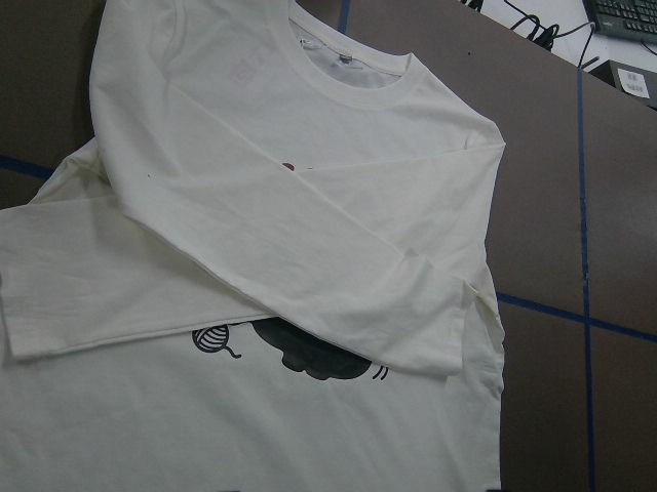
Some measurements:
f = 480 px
Of the spot at pixel (x=416, y=141) and the spot at pixel (x=636, y=133), the one in front from the camera's view is the spot at pixel (x=416, y=141).
The range from the camera to the spot at pixel (x=22, y=297) is 35.5 cm.
The spot at pixel (x=572, y=17) appears at a camera distance of 95.2 cm.
Along the camera's viewing axis, the spot at pixel (x=288, y=470) is 41.2 cm out.
The estimated depth of the spot at pixel (x=216, y=316) from the camera is 41.5 cm.
From the lens, the spot at pixel (x=342, y=308) is about 46.5 cm away.
In the real scene, the spot at pixel (x=288, y=470) and the spot at pixel (x=342, y=308) are separated by 15.2 cm, point to point.
